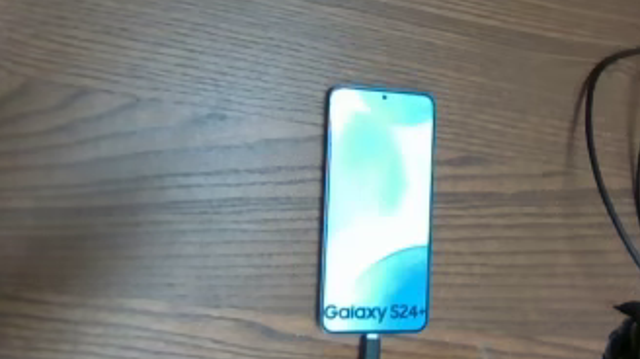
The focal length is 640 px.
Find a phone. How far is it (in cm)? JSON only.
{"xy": [381, 119], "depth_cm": 41.5}
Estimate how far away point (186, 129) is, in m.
0.390
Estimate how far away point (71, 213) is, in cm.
37.0
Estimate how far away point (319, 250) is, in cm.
40.8
